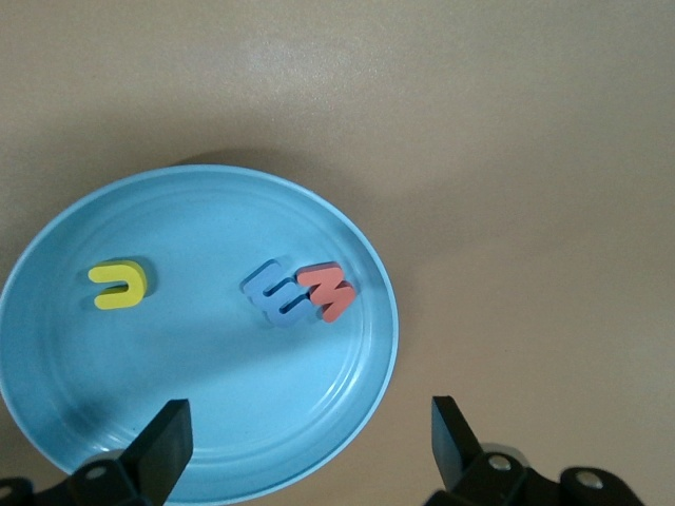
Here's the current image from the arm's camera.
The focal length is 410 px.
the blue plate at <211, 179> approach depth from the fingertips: 4.0 centimetres
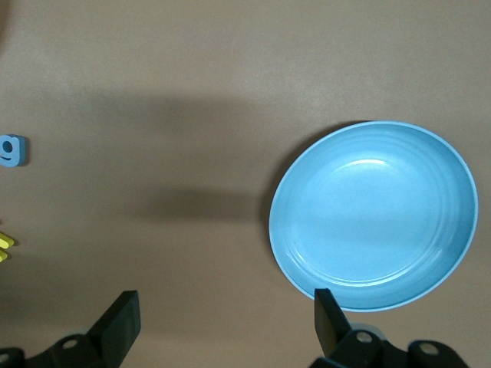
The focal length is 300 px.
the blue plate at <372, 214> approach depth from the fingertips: 14.3 centimetres
